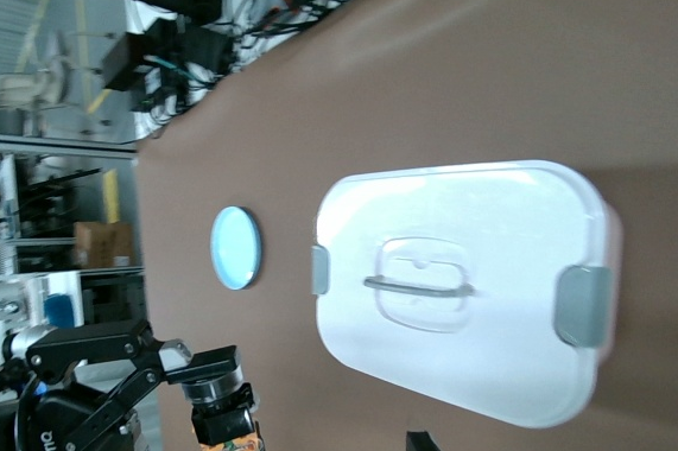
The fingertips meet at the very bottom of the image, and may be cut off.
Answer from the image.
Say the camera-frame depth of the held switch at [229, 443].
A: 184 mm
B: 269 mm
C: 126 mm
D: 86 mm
B
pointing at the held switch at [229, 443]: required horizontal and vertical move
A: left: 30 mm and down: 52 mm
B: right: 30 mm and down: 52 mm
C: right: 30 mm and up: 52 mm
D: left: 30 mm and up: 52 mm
A
